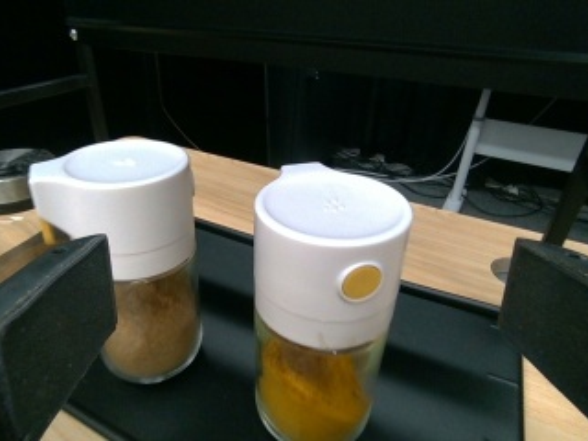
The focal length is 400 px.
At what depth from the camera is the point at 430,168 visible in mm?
1873

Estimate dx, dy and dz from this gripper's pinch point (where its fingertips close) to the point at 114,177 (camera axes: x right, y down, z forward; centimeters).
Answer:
(-6.9, -2.3, 3.3)

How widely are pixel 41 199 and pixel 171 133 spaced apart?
1.366 metres

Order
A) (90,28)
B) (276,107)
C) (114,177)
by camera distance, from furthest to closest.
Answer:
(276,107)
(90,28)
(114,177)

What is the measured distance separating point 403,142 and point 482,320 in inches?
68.72

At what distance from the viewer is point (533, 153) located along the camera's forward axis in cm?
149.6

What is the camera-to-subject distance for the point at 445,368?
22.4 centimetres

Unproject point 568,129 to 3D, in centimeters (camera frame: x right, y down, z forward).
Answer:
(98.5, -32.8, 149.1)

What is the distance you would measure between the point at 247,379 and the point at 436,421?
0.097 meters

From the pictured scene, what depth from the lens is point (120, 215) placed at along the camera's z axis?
0.146m

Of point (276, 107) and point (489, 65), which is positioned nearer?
point (489, 65)

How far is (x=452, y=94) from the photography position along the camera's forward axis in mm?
1688

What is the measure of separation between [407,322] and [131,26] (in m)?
0.258

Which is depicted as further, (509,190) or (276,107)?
(509,190)

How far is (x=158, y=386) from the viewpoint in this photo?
0.208m

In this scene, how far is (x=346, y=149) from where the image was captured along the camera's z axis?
2.053 meters

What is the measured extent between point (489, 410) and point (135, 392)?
179mm

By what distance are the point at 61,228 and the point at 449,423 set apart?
19.3cm

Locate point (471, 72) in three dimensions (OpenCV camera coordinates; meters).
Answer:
(0.080, -0.067, 0.186)

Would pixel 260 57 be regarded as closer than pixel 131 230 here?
No

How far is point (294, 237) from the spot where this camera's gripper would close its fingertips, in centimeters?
1.2

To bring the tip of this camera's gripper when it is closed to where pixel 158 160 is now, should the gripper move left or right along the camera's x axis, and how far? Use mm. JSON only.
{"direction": "left", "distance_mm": 57}

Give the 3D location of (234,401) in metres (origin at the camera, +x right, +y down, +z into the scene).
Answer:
(-0.031, 0.093, 0.204)

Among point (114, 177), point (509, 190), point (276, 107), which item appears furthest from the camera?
point (509, 190)

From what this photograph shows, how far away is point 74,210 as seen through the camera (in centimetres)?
14.3

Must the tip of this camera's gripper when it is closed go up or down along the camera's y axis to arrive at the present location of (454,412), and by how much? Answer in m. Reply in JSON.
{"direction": "down", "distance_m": 0.087}

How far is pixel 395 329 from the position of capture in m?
0.249
